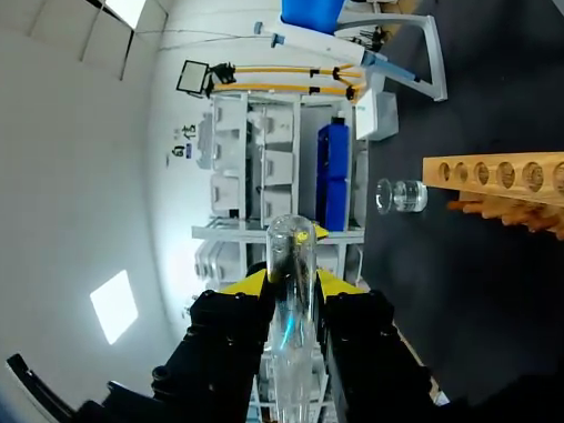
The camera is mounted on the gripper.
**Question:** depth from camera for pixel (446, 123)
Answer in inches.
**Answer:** Around 11.3 in.

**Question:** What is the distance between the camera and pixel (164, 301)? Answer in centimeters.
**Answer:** Around 272.1 cm.

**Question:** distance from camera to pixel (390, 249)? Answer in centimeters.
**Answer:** Around 52.6 cm.

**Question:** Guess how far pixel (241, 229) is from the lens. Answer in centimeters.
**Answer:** Around 189.6 cm.

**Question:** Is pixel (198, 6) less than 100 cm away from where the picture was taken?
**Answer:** Nope.

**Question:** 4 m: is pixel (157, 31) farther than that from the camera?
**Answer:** Nope.

